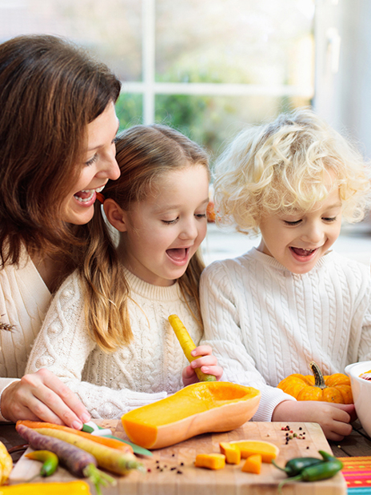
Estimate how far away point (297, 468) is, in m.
0.743
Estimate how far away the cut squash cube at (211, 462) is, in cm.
76.4
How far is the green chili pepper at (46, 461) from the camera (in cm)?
76.0
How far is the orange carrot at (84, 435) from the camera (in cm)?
82.3
